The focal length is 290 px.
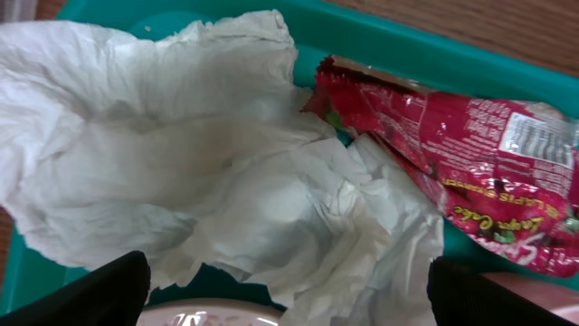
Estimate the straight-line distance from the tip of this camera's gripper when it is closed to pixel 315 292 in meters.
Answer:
0.026

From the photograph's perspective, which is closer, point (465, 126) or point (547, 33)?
point (465, 126)

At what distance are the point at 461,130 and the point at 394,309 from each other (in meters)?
0.077

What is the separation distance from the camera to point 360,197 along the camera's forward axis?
0.119 m

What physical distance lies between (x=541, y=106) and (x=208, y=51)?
0.142 meters

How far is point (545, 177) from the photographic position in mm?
119

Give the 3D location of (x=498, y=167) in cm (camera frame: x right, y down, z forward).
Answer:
(8.4, 0.1, 11.7)

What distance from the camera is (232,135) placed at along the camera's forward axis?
0.392ft

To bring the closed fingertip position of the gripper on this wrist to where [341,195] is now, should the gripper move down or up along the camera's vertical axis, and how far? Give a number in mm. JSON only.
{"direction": "up", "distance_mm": 21}

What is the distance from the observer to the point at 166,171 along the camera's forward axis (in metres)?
0.117

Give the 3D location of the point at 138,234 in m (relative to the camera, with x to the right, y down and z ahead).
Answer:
(-0.062, 0.029, 0.119)

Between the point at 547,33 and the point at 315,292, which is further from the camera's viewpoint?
the point at 547,33

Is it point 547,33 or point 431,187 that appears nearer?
point 431,187

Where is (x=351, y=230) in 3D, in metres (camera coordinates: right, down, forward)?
(0.025, 0.027, 0.119)

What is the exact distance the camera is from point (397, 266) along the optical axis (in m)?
0.123

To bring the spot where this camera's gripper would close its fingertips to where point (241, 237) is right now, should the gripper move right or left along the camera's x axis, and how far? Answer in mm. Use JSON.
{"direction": "left", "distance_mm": 18}

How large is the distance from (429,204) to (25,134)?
151 millimetres

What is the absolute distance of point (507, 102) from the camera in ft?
0.398

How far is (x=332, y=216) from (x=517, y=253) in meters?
0.076

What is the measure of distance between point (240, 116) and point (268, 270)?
6.3 centimetres

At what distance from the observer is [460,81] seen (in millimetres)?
133

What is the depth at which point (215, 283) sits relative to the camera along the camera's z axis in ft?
0.445

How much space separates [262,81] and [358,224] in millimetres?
69

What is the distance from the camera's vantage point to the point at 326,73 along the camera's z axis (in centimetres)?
9.4

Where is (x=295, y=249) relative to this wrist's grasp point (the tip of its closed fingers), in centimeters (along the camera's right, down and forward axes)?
(0.3, 0.1, 2.4)
